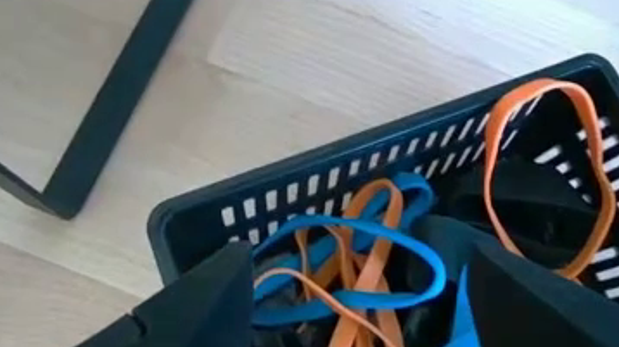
<question>distance from camera to the surface at (9, 240)?
[A] 5 centimetres [B] 10 centimetres [C] 38 centimetres [D] 20 centimetres</question>
<answer>[D] 20 centimetres</answer>
<question>Tell me which of the surface at (372, 18) and the surface at (415, 334) is more distant from the lens.
[A] the surface at (372, 18) [B] the surface at (415, 334)</question>
<answer>[A] the surface at (372, 18)</answer>
<question>Depth estimate for the surface at (317, 237), please.
[A] 19 centimetres [B] 32 centimetres</question>
<answer>[A] 19 centimetres</answer>
<question>Please report the distance between the lens and the surface at (9, 304).
[A] 31 centimetres [B] 19 centimetres</question>
<answer>[B] 19 centimetres</answer>
<question>In this picture, how far from the camera is the surface at (362, 4)?
[A] 24 centimetres [B] 12 centimetres [C] 6 centimetres [D] 3 centimetres</question>
<answer>[A] 24 centimetres</answer>
<question>Camera-to-surface at (201, 137) range?
[A] 37 centimetres [B] 22 centimetres [C] 112 centimetres [D] 65 centimetres</question>
<answer>[B] 22 centimetres</answer>
